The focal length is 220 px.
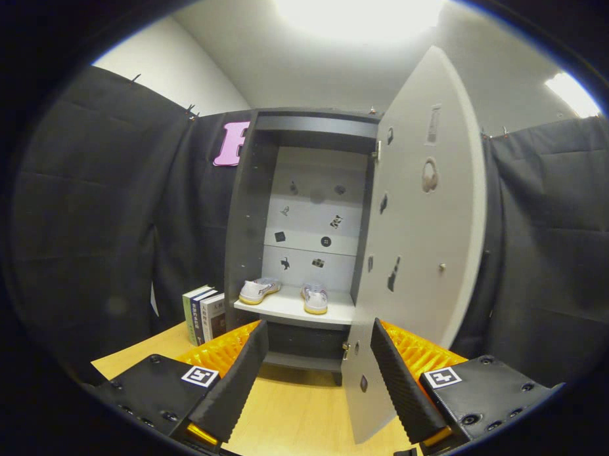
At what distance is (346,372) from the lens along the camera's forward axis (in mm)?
441

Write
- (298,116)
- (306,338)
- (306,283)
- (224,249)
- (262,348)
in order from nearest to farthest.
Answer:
(262,348)
(298,116)
(306,338)
(306,283)
(224,249)

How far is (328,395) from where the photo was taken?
442mm

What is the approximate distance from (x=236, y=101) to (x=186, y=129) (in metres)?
1.113

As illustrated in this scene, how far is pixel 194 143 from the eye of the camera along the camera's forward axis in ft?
3.449

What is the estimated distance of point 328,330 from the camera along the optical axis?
72.2cm

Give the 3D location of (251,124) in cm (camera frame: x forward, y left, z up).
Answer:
(49.7, 14.6, 31.1)

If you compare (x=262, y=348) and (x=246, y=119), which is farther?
(x=246, y=119)

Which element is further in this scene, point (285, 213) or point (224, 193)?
point (224, 193)

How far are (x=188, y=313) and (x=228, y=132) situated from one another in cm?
101.4

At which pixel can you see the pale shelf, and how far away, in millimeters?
[300,313], 522 millimeters

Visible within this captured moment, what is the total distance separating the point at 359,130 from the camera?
47.5 centimetres

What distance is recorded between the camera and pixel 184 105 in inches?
44.92

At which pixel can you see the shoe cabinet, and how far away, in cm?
[300, 224], 79.7 cm

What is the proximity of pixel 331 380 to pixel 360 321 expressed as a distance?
348 mm

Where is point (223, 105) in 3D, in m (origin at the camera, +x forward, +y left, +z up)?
(1.623, 0.805, 1.339)

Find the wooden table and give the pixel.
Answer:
[294,408]

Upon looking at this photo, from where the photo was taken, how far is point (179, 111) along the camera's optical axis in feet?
3.274

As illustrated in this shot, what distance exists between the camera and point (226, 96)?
1644 mm

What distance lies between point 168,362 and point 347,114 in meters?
0.576
